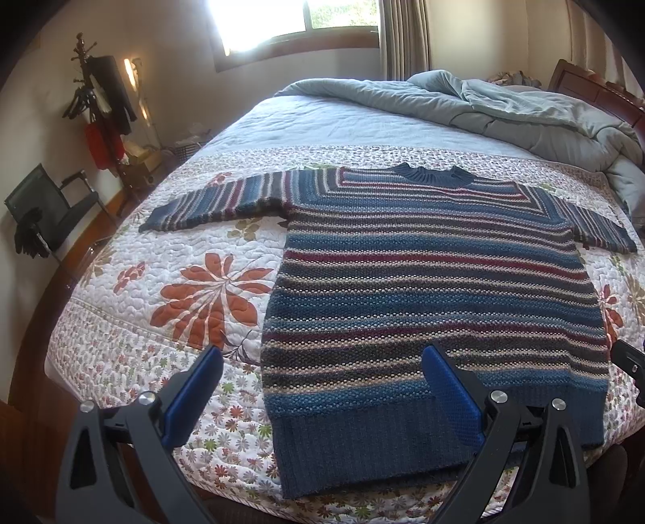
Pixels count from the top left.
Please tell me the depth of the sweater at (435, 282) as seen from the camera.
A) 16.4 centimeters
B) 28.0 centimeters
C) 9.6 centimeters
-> B
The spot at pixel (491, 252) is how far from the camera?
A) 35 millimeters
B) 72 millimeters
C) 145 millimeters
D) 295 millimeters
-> D
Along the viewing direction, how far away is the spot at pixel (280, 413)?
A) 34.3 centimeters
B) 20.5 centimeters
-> B
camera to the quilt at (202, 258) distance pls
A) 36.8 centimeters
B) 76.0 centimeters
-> A
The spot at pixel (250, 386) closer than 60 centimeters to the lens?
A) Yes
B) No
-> A
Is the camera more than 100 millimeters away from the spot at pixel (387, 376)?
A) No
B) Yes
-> B
